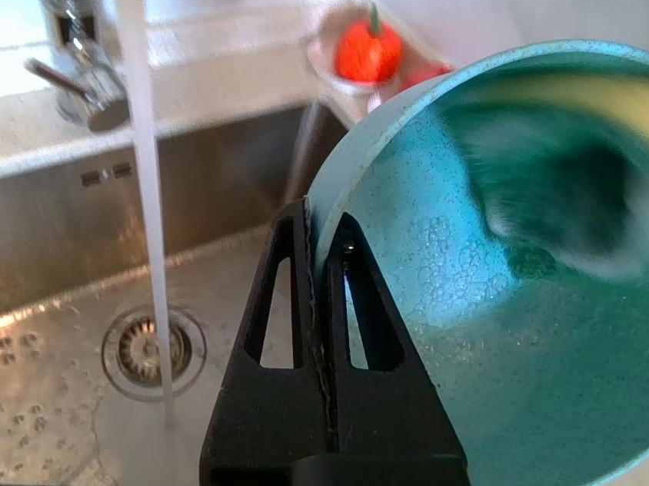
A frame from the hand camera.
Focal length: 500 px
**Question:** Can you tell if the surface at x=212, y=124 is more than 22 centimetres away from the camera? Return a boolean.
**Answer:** true

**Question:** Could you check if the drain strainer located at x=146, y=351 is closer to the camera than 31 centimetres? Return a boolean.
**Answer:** false

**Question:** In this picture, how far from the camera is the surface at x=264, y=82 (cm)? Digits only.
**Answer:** 55.0

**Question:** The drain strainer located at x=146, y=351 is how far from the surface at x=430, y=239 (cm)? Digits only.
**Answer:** 45.3

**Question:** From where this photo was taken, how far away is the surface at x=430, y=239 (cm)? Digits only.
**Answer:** 17.7

